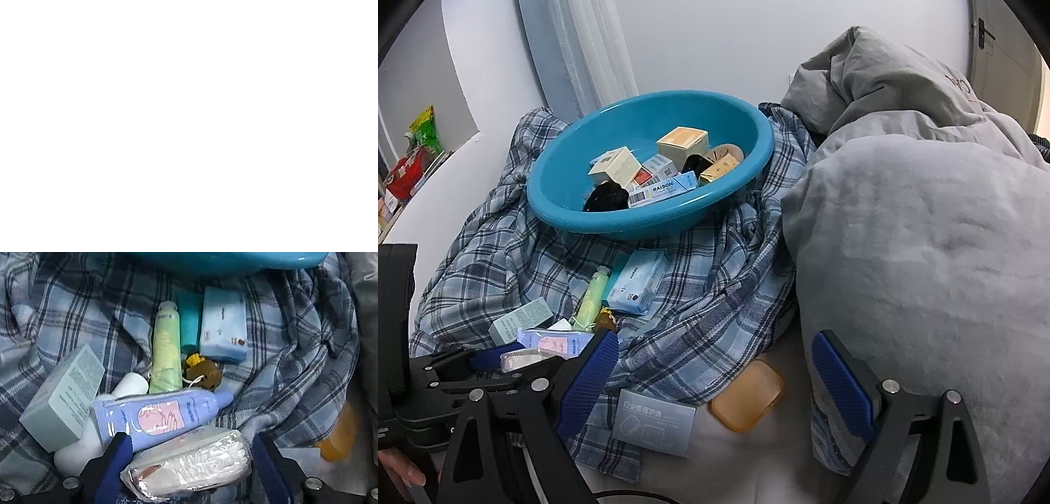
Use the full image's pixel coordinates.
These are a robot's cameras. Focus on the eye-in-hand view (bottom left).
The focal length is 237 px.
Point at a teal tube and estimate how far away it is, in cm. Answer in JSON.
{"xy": [191, 319], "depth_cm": 21.8}
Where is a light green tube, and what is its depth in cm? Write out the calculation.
Position in the image: (168, 350)
Endpoints: (152, 347), (180, 347)
Span in the image = 180 - 152 = 28 px
Actual span: about 2.4 cm
Distance = focal length * actual span / span in the image = 237 * 2.4 / 28 = 20.3 cm
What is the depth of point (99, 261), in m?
0.23
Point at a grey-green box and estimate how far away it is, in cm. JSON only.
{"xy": [64, 396], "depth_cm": 11.4}
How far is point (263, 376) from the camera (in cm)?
19.8
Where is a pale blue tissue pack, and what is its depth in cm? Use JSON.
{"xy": [224, 325], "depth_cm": 21.1}
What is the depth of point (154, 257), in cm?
20.8
